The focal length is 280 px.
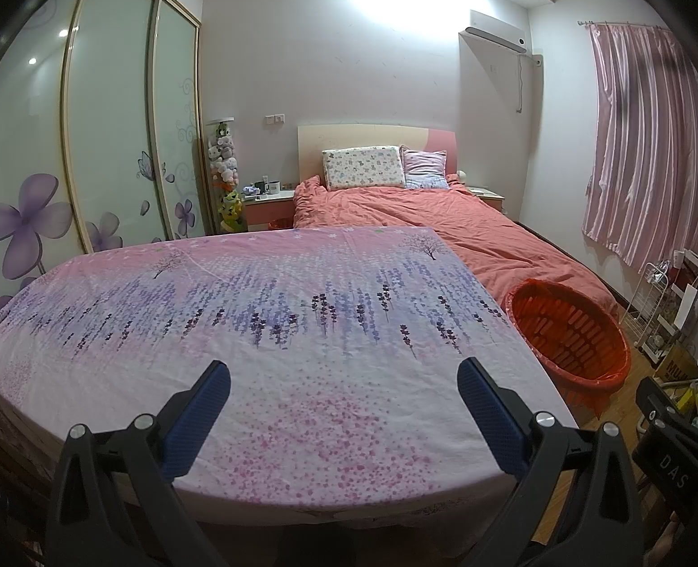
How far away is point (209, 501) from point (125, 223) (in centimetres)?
144.4

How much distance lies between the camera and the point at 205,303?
1.253 feet

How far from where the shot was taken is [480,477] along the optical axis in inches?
6.62

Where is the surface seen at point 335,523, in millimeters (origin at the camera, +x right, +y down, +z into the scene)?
(-10, 199, 164)

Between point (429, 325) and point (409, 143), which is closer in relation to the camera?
point (429, 325)

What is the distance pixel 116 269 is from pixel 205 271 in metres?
0.29

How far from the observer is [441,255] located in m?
0.52

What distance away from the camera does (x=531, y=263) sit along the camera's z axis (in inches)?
41.96

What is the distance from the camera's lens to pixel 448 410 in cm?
23.2

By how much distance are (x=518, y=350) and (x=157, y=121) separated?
1.99m

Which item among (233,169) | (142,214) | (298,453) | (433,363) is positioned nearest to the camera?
(298,453)

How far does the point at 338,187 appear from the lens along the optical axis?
2060 mm

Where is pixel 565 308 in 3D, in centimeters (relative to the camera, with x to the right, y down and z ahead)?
(45.0, 5.1, 44.0)

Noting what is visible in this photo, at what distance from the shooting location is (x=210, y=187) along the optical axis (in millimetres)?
2135

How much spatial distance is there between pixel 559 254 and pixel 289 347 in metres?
1.49

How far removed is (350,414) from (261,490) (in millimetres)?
108

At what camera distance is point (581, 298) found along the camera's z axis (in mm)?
411

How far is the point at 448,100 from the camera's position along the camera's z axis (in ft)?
6.86

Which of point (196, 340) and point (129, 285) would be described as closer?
point (196, 340)

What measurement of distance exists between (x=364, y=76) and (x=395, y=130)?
58.6 cm

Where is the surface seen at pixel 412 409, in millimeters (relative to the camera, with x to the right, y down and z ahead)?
(60, 119, 236)

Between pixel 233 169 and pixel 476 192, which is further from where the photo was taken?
pixel 476 192

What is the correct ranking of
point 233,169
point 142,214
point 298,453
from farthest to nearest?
point 233,169 → point 142,214 → point 298,453
